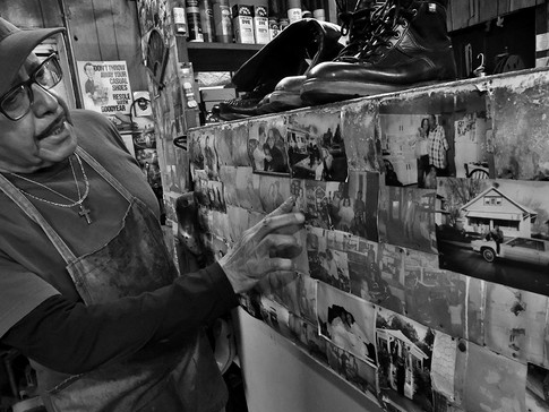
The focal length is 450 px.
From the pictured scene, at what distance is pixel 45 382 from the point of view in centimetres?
121

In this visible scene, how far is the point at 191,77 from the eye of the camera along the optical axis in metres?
1.97

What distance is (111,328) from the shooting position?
929 millimetres

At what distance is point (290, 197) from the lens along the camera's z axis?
0.93 meters

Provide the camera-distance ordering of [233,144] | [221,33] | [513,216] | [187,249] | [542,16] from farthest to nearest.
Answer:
[542,16]
[221,33]
[187,249]
[233,144]
[513,216]

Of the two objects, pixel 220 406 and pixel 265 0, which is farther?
pixel 265 0

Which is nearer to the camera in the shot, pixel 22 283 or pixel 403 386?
pixel 403 386

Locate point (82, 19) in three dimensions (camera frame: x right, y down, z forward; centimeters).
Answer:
(-120, -115, 301)

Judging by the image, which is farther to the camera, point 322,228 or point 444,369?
point 322,228

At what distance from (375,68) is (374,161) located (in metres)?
0.25

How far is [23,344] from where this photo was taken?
0.95 metres

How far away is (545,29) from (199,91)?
10.6 ft

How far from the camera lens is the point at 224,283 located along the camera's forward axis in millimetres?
960

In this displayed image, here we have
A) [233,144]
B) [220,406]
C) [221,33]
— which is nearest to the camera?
[233,144]

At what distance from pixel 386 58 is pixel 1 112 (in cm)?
83

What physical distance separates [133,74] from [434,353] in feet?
9.67

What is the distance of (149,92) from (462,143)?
109 inches

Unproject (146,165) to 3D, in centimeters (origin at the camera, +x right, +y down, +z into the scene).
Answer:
(-86, -26, 315)

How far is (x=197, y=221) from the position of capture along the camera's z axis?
160 cm

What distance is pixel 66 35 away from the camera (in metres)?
2.98

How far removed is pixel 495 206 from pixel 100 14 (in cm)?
313

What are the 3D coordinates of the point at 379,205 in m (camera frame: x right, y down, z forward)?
(0.16, 0.00, 0.67)

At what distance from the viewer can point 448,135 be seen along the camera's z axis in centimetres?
54
